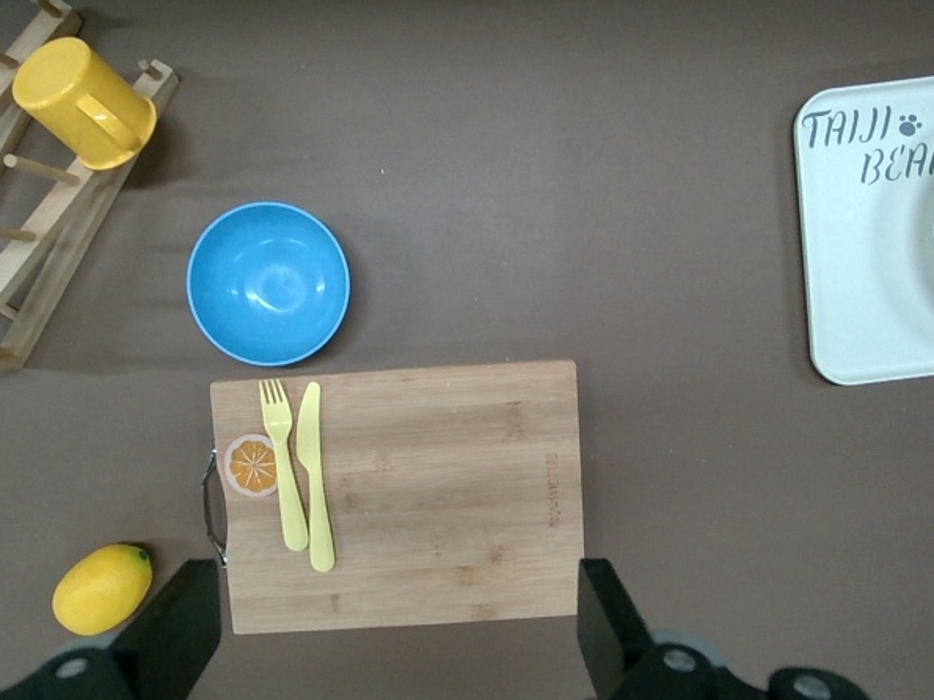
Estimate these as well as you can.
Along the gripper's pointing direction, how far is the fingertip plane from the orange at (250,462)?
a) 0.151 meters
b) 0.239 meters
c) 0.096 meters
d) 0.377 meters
d)

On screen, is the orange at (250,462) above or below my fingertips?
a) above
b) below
a)

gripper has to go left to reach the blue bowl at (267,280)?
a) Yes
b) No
a)

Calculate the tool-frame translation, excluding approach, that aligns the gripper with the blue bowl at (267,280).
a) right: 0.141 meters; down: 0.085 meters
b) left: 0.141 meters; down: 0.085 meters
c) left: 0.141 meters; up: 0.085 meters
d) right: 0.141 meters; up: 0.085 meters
c)

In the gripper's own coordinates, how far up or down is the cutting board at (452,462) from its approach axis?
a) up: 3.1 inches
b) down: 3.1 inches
b)

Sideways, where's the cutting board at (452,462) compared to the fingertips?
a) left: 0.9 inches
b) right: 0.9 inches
b)

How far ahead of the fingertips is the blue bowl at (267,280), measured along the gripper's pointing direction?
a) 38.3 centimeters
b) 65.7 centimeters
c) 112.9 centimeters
a)

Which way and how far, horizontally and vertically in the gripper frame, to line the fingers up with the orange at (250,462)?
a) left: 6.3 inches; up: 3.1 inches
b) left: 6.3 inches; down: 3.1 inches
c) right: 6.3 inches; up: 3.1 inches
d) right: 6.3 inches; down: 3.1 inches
b)

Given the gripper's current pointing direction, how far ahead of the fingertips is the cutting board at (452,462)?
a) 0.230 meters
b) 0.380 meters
b)

